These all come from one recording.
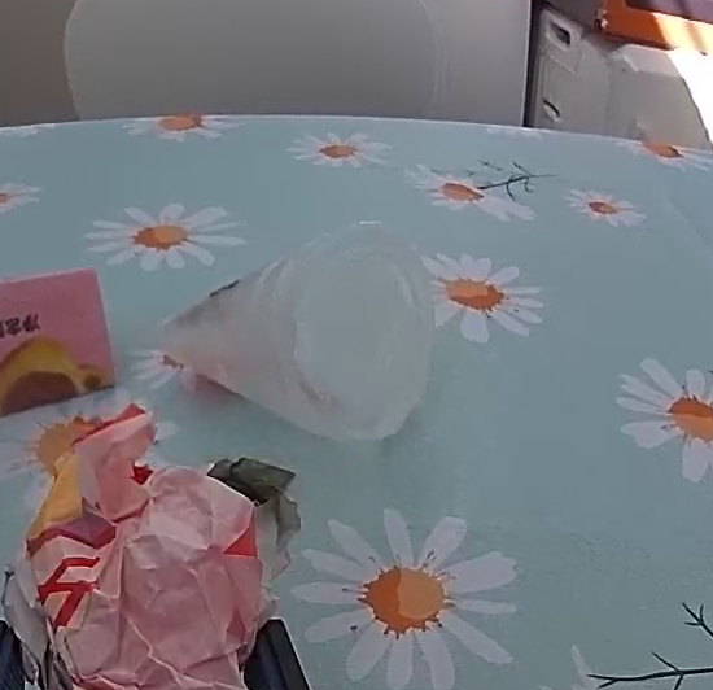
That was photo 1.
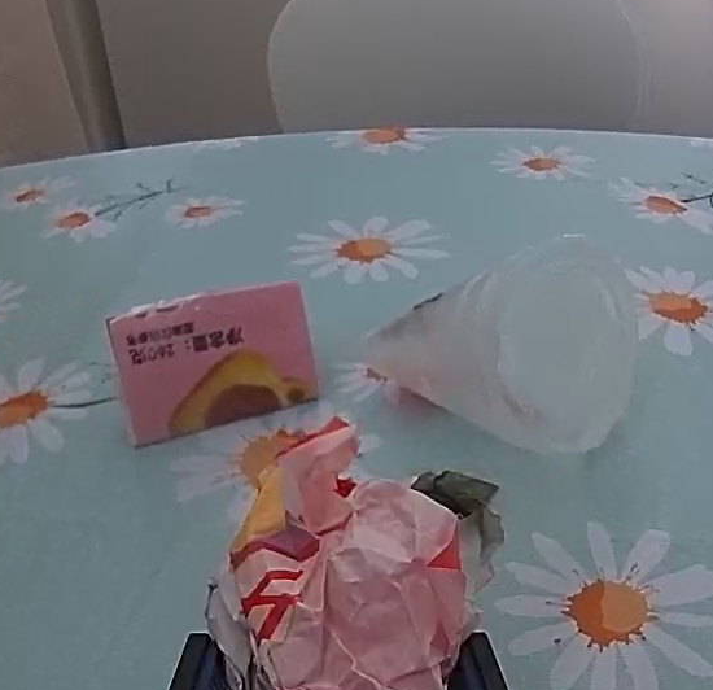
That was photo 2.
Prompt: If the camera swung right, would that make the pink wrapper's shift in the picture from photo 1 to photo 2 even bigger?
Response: No

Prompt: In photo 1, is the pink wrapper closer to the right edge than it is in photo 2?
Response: No

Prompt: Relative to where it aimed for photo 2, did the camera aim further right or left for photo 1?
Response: Right

